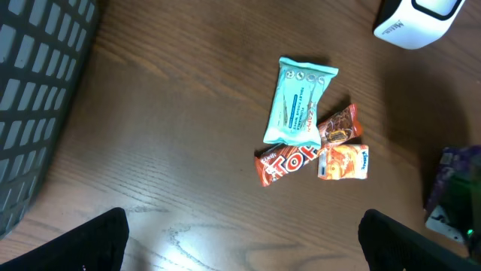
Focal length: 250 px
Prompt: How far should the jaws open to grab the orange packet at (343, 158) (m)? Digits only.
Response: 0.051

Prompt: In this picture, how far from the camera is the teal packet at (304, 77) (m)? Digits only.
Response: 0.346

Prompt: Give me a length estimate for the orange packet at (343, 158). (in m) Digits only.
Response: 0.074

